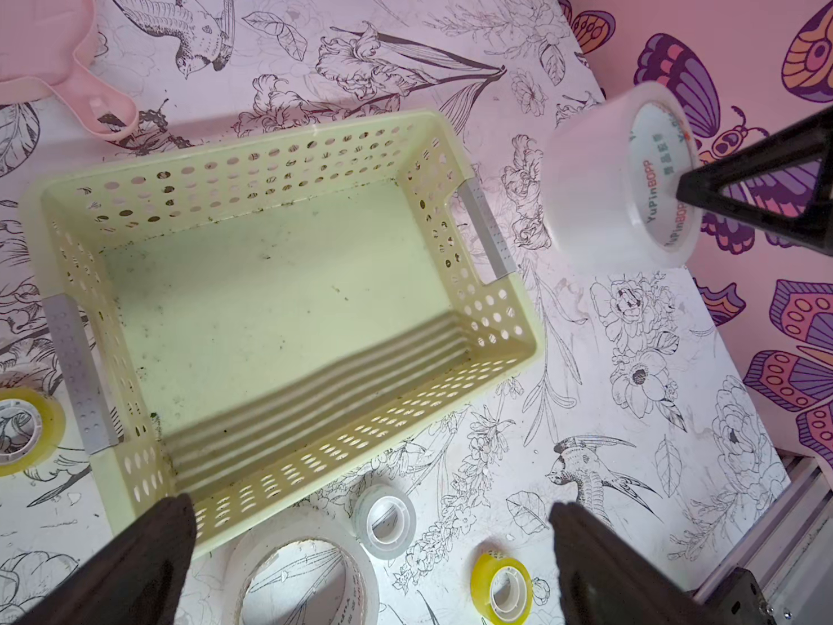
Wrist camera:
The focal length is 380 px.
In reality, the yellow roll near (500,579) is 5.4 cm wide.
